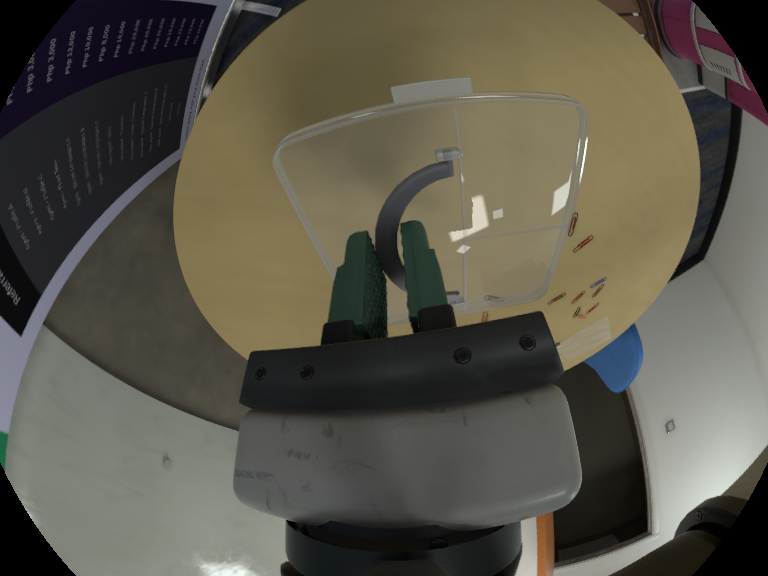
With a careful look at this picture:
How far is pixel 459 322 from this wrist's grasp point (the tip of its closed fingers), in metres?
0.21

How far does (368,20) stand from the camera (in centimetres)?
8.4

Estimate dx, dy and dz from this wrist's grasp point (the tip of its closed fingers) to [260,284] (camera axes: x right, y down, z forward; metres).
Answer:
(-0.137, 0.013, 0.120)

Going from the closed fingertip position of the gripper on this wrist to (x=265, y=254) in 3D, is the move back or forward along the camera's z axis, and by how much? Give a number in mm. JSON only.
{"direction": "forward", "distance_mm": 88}

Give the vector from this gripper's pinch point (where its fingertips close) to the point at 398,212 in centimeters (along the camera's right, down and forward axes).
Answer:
(0.2, -1.5, -2.4)

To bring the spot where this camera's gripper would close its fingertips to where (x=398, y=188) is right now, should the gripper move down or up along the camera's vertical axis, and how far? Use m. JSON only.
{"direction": "up", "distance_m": 0.023}

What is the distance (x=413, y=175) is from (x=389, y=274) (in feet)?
0.19

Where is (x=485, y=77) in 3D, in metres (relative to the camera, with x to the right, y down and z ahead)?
(0.061, -0.127, 0.108)

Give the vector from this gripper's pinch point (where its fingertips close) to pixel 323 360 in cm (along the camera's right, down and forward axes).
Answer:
(-2.2, 3.8, -6.0)

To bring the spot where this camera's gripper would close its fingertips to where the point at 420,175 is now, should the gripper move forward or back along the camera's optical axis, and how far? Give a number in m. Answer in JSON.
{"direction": "back", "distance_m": 0.037}

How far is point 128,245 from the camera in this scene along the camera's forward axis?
0.45 meters

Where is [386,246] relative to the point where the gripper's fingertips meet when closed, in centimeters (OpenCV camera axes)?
(-0.3, -0.3, -0.9)

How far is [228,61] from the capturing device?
0.49 metres

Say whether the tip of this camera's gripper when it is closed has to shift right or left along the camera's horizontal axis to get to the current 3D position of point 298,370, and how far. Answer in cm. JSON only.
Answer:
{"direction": "left", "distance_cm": 3.0}

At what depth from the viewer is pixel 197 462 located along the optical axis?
16.53 inches

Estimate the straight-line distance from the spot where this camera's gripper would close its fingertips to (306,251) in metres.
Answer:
0.12

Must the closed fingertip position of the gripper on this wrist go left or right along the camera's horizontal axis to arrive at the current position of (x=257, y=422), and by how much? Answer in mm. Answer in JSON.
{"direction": "left", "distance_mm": 41}

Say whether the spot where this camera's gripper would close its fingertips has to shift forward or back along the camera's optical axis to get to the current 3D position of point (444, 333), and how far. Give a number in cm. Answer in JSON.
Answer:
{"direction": "back", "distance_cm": 6.4}
